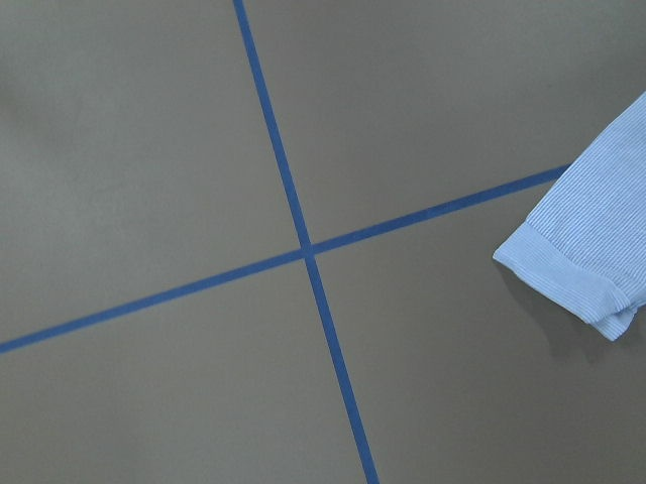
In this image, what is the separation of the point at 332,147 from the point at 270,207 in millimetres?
82

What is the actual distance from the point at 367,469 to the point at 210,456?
141 millimetres

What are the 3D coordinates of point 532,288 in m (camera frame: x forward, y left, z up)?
(0.404, -0.180, -0.038)

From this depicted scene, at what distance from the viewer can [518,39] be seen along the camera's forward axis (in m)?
0.44

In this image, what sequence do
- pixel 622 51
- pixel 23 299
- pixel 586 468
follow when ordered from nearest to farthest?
pixel 586 468 → pixel 622 51 → pixel 23 299

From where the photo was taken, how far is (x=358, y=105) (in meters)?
0.45

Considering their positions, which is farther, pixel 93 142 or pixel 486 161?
pixel 93 142

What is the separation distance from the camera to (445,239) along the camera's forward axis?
42.0 cm

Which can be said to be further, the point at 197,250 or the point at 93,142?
the point at 93,142

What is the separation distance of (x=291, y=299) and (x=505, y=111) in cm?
26.2

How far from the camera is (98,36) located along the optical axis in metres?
0.50

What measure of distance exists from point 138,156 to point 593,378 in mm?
463

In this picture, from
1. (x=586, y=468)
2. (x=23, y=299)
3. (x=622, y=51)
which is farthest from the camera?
(x=23, y=299)

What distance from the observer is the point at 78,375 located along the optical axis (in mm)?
449

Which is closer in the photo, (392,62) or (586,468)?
(586,468)

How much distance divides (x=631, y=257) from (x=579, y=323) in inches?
2.70

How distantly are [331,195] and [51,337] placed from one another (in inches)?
12.05

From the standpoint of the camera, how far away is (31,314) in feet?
1.52

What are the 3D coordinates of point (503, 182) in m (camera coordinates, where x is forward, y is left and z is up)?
(0.421, -0.161, 0.056)

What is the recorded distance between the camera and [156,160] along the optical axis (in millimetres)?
470

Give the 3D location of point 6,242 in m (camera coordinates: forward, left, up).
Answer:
(0.480, 0.325, 0.002)

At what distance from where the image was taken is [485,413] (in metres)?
0.39

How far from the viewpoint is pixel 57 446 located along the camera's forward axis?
1.449 ft
